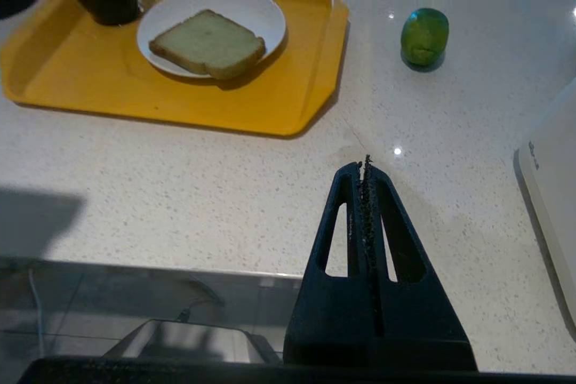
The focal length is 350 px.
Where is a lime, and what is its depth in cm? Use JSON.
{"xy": [423, 36], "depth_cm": 43.7}
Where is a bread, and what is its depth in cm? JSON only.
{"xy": [208, 42], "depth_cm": 44.6}
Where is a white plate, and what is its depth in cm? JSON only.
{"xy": [262, 16], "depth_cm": 49.9}
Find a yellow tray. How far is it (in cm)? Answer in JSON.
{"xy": [144, 96], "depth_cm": 43.5}
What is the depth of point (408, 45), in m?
0.45
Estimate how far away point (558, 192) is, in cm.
31.7
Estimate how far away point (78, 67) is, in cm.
46.0
